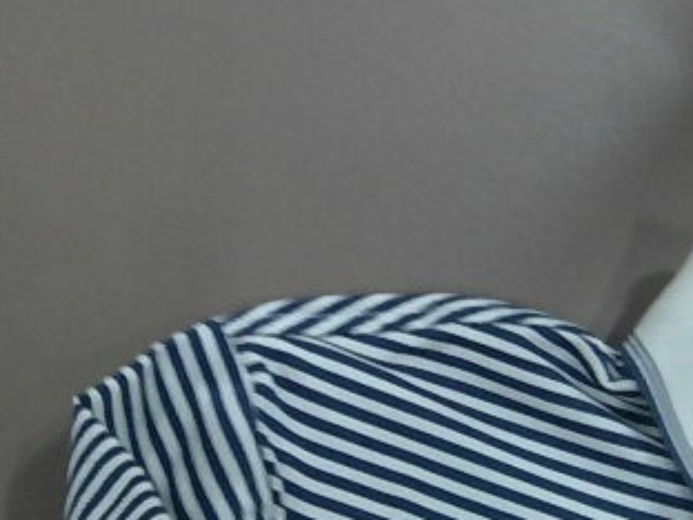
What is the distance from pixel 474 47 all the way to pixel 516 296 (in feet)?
0.259

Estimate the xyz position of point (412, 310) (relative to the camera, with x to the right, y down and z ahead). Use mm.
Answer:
(17, 13, 272)

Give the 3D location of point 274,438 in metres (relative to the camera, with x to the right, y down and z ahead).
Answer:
(-0.018, 0.044, 0.250)

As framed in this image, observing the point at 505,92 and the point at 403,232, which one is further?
the point at 505,92

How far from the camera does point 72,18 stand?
29.1 cm

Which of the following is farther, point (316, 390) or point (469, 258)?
point (469, 258)

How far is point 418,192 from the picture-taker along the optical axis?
294 millimetres

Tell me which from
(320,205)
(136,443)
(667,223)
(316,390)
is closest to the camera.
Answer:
(136,443)

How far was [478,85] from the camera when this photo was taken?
0.312 m

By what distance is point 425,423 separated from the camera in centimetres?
26.6

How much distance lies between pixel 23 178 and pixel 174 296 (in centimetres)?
5.1

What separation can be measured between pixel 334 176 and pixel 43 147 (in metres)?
0.079

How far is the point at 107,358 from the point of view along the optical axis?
25.6 centimetres

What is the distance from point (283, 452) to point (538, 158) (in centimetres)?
11.6

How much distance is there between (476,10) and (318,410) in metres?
0.136

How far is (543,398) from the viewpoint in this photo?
0.896 ft

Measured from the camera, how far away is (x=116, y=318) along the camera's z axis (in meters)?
0.260

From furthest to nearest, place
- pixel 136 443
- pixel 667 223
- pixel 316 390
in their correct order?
pixel 667 223
pixel 316 390
pixel 136 443

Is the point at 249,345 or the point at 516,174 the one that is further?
the point at 516,174

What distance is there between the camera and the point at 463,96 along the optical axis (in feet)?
1.015

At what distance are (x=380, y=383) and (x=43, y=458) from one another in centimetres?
8.7

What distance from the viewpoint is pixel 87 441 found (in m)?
0.240

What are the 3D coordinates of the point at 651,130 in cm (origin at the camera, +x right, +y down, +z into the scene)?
(9.0, -3.8, 31.9)
